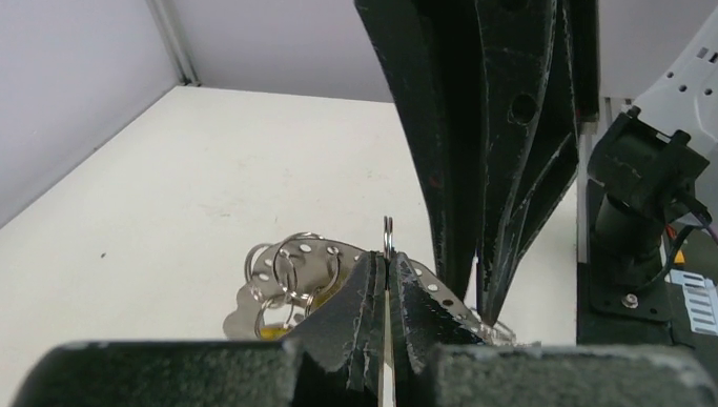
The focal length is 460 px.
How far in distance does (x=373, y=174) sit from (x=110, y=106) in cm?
46.1

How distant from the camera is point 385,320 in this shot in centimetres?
10.1

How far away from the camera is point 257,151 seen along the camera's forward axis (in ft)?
2.187

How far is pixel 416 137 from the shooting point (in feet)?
0.527

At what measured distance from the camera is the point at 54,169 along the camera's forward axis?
67.6cm

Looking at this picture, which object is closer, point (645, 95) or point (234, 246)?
point (645, 95)

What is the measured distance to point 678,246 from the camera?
41.3 cm

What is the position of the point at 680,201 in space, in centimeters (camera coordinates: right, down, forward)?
(27.9, -0.2, 37.4)

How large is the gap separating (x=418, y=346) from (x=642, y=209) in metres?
0.388

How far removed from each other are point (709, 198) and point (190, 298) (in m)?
0.592

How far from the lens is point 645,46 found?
1.980ft

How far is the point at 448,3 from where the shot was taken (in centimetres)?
13.8

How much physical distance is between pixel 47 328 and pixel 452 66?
1.655ft

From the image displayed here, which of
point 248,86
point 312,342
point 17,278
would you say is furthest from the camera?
point 248,86

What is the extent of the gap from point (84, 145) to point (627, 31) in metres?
0.806

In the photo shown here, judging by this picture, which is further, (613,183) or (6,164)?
(6,164)

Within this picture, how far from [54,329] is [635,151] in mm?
578

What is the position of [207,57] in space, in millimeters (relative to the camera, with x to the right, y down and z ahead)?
(-282, -274, 877)

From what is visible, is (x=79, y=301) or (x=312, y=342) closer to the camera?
(x=312, y=342)

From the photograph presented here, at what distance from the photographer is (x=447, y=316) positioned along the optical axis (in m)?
0.091

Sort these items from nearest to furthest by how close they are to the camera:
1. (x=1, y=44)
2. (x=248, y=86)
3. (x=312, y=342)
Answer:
(x=312, y=342) → (x=1, y=44) → (x=248, y=86)

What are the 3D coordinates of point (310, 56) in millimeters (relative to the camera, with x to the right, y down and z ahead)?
(-82, -254, 797)

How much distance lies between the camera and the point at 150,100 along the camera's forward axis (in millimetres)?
831
